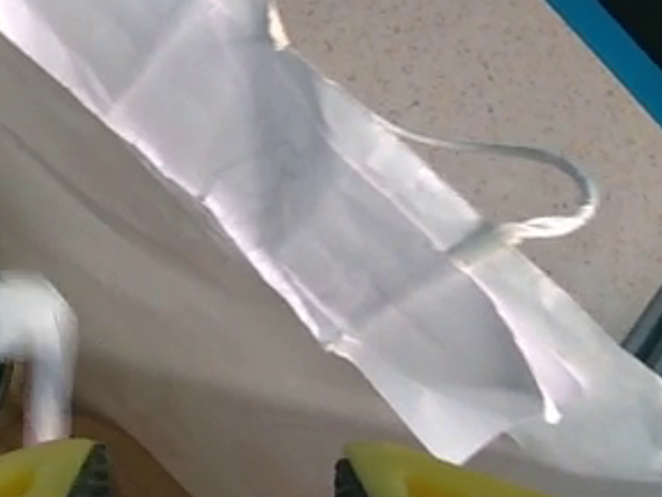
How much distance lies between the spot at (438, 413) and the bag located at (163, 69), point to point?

Approximately 9.7 centimetres

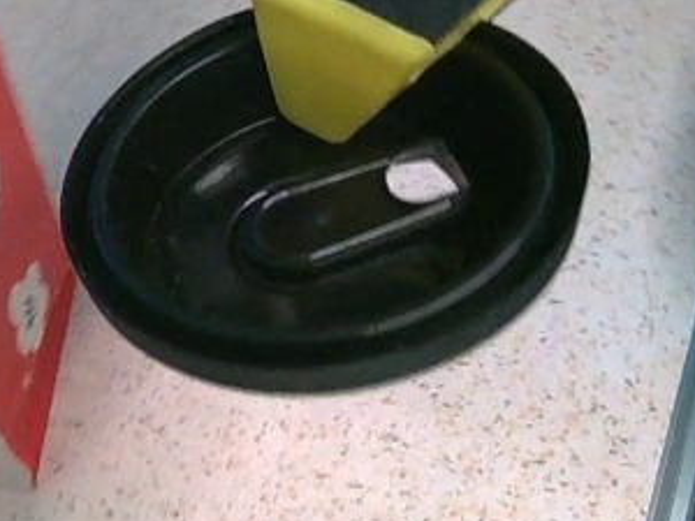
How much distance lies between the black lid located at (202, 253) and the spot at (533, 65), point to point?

Approximately 6.9 centimetres

